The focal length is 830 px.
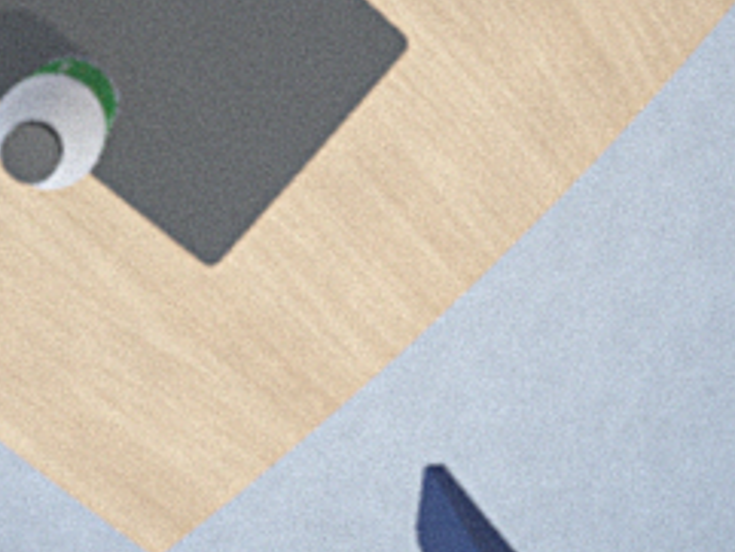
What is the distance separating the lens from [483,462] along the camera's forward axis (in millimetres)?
1684

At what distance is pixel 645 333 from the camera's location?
166.4cm

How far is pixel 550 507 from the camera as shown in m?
1.77

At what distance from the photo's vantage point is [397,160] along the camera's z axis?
588 millimetres

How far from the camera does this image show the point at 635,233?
157.5 cm

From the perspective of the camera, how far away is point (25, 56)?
0.50 m

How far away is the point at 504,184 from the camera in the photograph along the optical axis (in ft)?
2.01

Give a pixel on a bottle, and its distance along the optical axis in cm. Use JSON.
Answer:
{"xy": [56, 120], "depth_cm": 38.2}

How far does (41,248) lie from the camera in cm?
55.3
